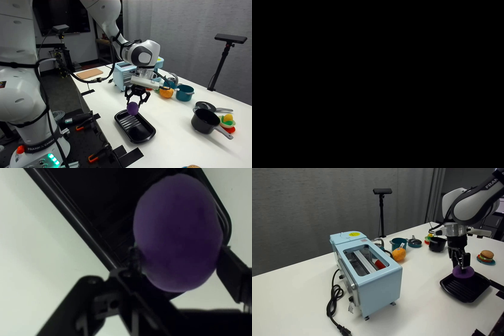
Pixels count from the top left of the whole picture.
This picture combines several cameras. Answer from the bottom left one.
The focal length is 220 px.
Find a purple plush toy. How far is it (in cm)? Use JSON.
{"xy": [177, 228], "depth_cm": 15.0}
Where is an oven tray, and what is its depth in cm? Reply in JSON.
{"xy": [98, 169], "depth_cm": 24.2}
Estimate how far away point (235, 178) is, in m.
0.30
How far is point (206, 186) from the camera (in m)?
0.26
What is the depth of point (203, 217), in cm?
15.0
